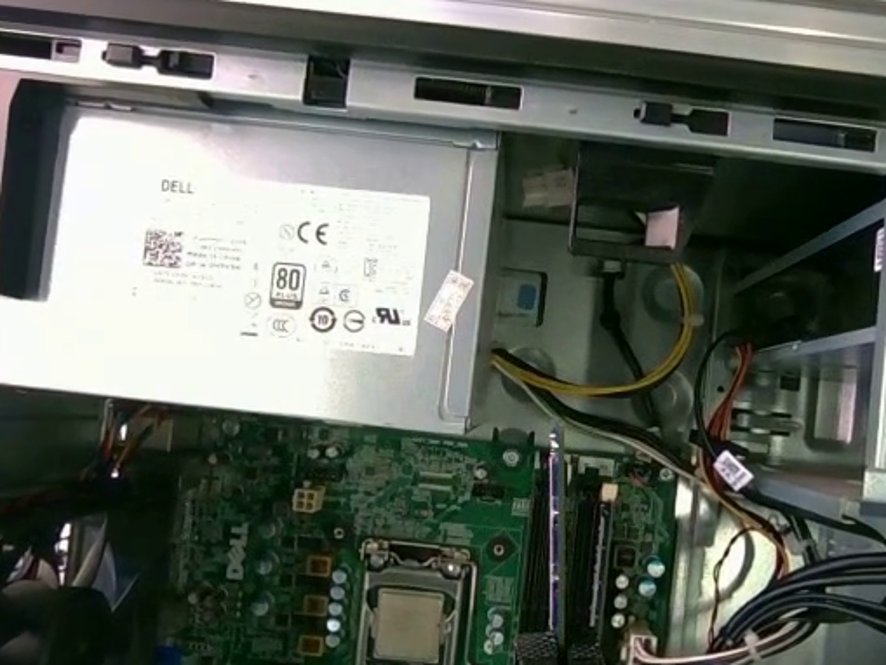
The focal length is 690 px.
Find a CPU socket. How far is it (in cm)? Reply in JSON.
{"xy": [420, 585], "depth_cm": 31.6}
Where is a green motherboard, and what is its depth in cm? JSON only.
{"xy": [354, 566], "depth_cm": 31.9}
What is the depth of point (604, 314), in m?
0.33
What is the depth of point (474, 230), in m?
0.18
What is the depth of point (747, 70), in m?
0.17
